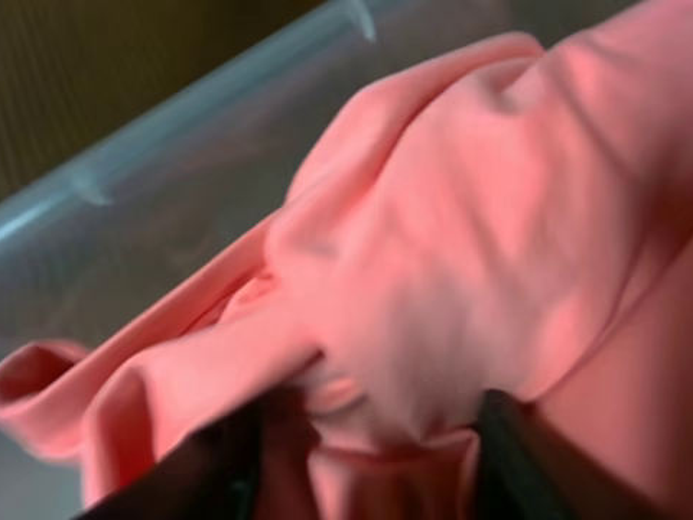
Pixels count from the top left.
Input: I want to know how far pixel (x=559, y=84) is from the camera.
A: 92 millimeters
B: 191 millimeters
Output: A
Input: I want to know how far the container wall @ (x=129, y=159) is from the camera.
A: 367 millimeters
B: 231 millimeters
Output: B
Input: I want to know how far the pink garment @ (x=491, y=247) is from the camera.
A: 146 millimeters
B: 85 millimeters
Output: B
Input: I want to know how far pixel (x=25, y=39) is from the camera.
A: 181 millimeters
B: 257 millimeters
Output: B
